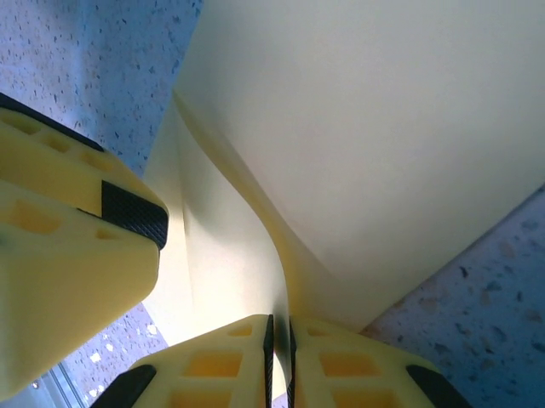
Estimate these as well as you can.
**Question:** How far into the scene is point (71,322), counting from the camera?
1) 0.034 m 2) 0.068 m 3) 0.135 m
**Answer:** 2)

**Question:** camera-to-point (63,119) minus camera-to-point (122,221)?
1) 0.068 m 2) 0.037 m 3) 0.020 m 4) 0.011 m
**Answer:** 1)

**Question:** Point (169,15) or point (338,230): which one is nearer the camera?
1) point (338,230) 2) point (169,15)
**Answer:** 1)

